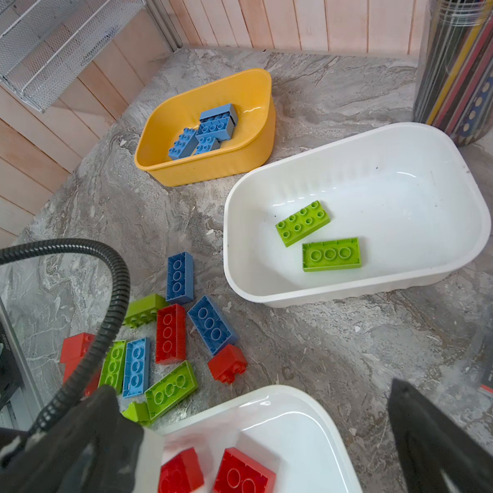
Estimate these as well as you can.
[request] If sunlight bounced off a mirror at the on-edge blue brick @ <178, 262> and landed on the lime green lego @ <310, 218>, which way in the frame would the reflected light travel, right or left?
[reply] right
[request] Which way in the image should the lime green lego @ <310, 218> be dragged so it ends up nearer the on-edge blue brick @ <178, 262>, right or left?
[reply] left
